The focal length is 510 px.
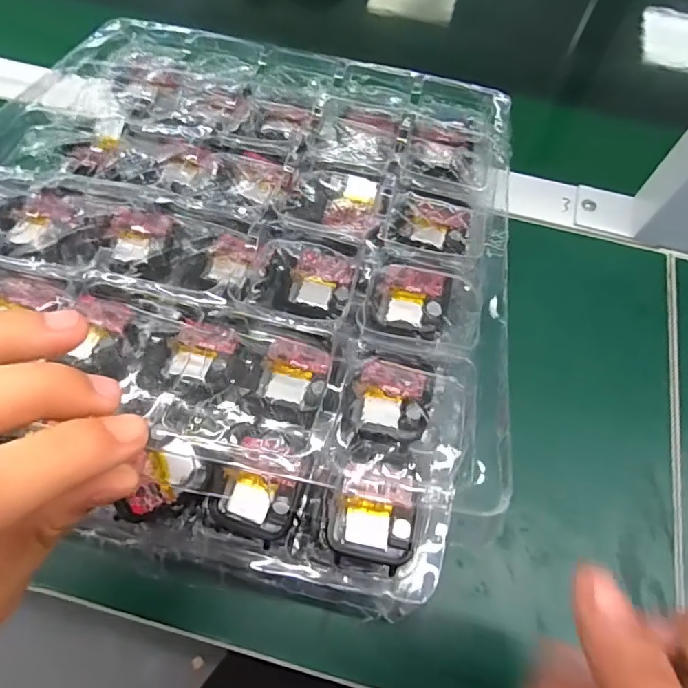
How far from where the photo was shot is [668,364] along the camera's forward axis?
310 millimetres

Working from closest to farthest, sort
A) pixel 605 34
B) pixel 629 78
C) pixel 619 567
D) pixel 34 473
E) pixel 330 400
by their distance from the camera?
pixel 34 473
pixel 330 400
pixel 619 567
pixel 605 34
pixel 629 78

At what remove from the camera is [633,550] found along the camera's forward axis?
0.867ft

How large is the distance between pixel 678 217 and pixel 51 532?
369 mm

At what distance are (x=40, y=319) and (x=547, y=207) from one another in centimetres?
33.0

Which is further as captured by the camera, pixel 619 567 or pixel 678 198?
pixel 678 198

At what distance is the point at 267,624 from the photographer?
254 millimetres

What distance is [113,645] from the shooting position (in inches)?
33.44

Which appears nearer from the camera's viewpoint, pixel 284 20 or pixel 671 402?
pixel 671 402

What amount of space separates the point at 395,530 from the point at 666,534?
16.1 cm

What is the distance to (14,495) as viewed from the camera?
11.6 centimetres

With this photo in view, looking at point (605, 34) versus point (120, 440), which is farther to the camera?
point (605, 34)

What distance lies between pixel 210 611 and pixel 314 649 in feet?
0.187

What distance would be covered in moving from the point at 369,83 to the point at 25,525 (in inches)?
11.82

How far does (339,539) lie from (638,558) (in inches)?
6.58

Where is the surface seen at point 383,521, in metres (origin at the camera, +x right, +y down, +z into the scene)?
(0.017, 0.074, 0.212)

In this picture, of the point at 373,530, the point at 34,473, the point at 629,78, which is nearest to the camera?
the point at 34,473

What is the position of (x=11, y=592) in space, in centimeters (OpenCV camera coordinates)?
(-9.8, 7.3, 14.9)

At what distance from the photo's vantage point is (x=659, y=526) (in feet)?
0.877

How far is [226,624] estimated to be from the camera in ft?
0.846

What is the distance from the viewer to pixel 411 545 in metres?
0.206

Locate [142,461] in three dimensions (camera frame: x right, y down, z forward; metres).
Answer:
(-0.088, 0.051, 0.220)

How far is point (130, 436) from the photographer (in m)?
0.140
